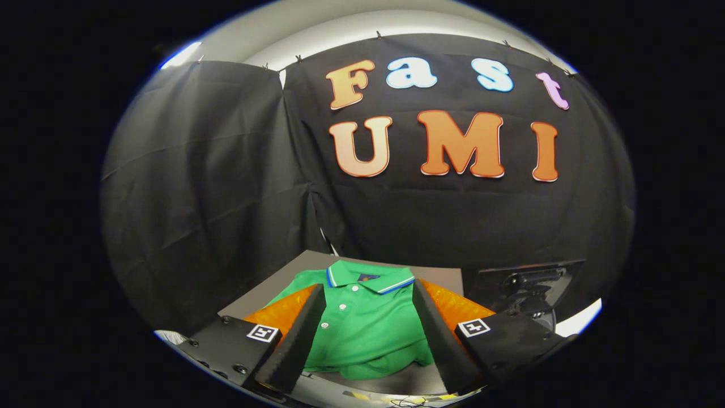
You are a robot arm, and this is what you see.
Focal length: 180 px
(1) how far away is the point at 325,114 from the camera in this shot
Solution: Close to 0.79 m.
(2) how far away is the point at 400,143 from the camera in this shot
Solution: Close to 0.73 m.
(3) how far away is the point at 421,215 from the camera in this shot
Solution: Close to 0.83 m.
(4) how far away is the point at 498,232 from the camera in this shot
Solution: Close to 0.70 m.
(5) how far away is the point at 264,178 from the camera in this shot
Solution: Close to 0.71 m.
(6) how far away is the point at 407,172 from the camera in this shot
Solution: Close to 0.77 m.
